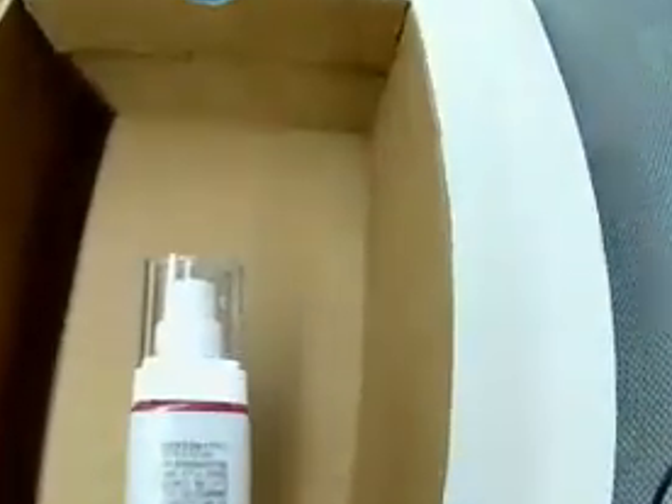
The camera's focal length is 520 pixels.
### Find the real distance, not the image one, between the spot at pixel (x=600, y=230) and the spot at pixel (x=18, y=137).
29.9 cm

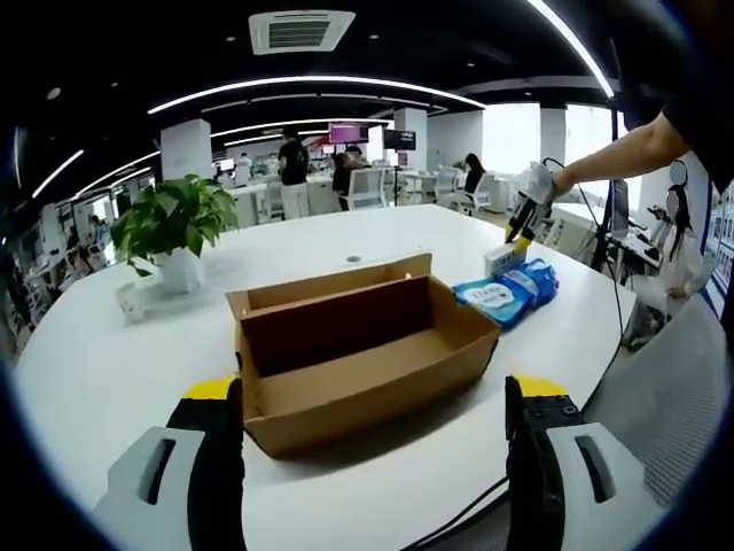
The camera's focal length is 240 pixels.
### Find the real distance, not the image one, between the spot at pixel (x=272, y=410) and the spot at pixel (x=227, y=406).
22.4 cm

